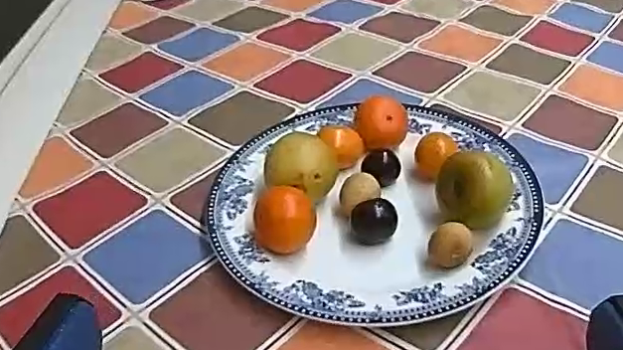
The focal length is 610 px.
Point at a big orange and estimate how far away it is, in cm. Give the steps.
Pixel: (281, 214)
Endpoints: (285, 186), (285, 254)
Apparent size = 254 − 186 = 68 px
True size ≈ 4.0 cm
Depth = focal length × true size ÷ apparent size = 610 × 4.0 ÷ 68 = 35.9 cm
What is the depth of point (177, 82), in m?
0.564
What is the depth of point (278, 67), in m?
0.582
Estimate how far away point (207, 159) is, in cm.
45.8
